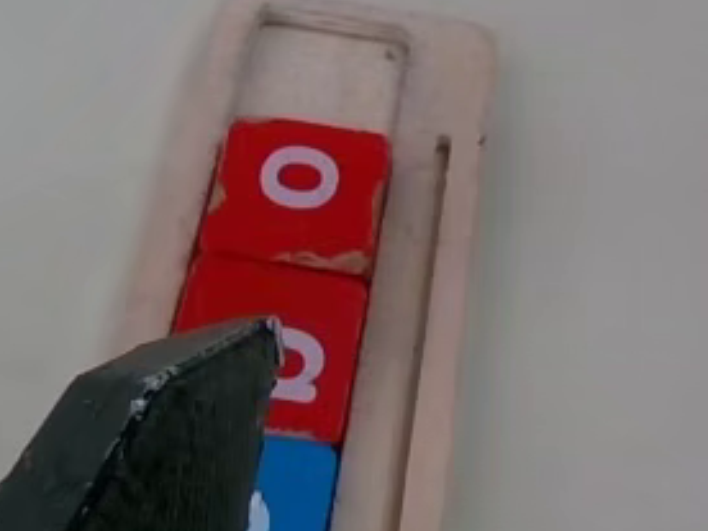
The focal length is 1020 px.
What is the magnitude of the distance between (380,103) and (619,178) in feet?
0.176

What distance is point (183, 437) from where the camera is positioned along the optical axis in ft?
0.272

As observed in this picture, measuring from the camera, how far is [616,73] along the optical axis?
0.225m

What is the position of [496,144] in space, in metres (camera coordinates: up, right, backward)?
(0.026, 0.030, -0.215)

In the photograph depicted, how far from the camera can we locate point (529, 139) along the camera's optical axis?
216 millimetres

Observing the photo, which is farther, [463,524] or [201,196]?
[201,196]

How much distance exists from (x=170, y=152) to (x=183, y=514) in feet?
0.472

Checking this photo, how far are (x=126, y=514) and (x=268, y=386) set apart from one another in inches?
1.39

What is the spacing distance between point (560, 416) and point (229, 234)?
0.071 meters

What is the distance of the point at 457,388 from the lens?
0.190 metres

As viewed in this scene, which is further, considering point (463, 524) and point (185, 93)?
point (185, 93)

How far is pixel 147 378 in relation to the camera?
0.269 feet

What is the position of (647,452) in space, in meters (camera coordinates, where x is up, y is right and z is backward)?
(-0.035, 0.055, -0.184)

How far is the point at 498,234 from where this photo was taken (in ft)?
0.675

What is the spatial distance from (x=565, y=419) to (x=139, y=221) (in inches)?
3.64

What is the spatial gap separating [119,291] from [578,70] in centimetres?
10.9

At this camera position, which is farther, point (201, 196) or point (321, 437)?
point (201, 196)

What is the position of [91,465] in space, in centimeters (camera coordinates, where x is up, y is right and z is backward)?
(-1.4, -1.8, -7.3)

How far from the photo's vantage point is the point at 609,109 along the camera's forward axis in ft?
0.724

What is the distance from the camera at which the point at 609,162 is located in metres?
0.214

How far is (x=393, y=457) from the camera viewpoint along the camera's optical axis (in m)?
0.181
